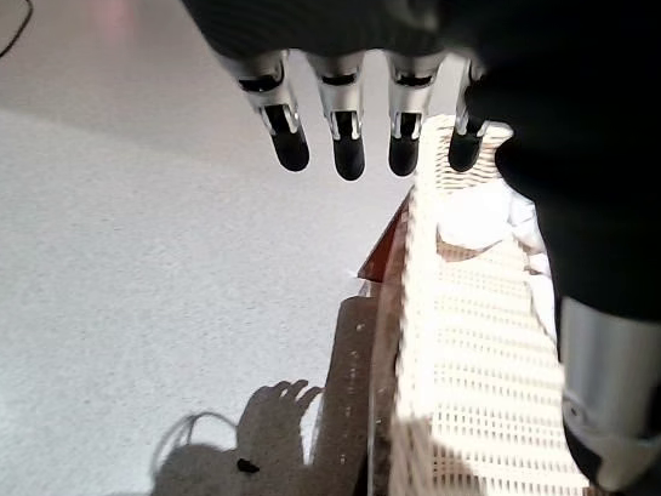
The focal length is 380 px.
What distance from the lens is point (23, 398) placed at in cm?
43.8

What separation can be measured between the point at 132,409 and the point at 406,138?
17.84 inches

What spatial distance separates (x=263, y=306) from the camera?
1.901 feet

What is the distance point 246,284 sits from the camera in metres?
0.596

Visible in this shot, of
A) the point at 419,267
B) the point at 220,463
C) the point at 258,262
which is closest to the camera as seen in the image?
the point at 419,267

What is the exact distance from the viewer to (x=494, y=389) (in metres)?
0.231

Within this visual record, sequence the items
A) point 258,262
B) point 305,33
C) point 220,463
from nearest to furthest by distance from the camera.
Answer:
point 305,33, point 220,463, point 258,262

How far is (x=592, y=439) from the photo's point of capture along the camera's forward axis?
98 millimetres

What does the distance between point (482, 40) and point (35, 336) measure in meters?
0.587

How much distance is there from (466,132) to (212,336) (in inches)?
18.22

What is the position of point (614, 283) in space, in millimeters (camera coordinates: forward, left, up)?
(62, -49, -6)

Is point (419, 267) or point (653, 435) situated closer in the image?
point (653, 435)

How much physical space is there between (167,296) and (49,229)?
203 millimetres

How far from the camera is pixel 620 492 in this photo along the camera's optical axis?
7.84 inches

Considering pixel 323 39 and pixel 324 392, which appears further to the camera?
pixel 324 392

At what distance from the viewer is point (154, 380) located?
0.479 metres

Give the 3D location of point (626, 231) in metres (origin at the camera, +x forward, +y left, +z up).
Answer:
(0.055, -0.044, 0.003)

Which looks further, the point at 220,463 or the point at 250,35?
the point at 220,463

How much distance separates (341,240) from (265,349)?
0.254 meters

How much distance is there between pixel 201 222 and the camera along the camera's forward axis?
65.4cm

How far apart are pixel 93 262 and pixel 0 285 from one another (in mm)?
105

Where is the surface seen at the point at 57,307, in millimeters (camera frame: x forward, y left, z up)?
(513, 349, -78)

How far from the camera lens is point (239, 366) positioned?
514 millimetres
